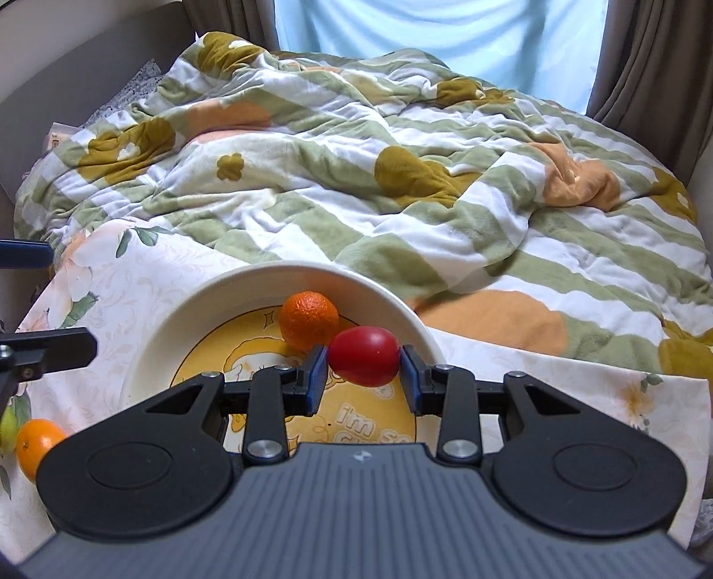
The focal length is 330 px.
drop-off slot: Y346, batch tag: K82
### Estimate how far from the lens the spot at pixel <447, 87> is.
About 28.0 in.

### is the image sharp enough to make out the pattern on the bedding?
Yes, the bedding's stripes and flowers are clear enough to make out.

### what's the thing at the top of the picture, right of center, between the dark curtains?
It's a window area with bright, bluish light coming through what looks like a sheer covering.

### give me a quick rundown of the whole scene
A black two-jaw gripper is holding a shiny red, tomato-like item above a round dish with a yellow printed design. An orange citrus fruit sits in the dish, and more fruit is at the left edge on a pale floral cloth. Behind that is a bed with a striped, flowered cover, and a curtained window at the back.

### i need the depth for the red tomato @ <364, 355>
About 4.9 in.

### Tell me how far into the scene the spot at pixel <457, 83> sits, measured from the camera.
About 28.1 in.

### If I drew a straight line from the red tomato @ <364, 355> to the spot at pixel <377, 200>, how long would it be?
About 17.3 in.

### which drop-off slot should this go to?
It should go to drop-off slot Y346.

